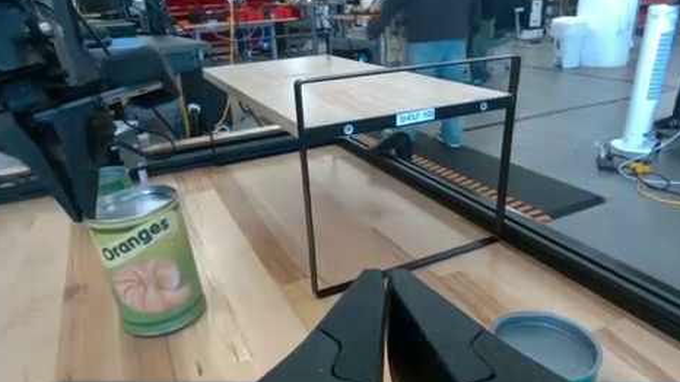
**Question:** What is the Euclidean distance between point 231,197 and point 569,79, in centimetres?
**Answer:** About 406.3 centimetres.

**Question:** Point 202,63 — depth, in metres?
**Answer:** About 1.202 metres.

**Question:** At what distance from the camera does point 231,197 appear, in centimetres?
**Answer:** About 61.5 centimetres.

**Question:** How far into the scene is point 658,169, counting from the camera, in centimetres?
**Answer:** About 240.5 centimetres.

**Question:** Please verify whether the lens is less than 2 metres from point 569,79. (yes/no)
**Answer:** No.

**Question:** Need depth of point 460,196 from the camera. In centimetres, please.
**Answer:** About 54.4 centimetres.

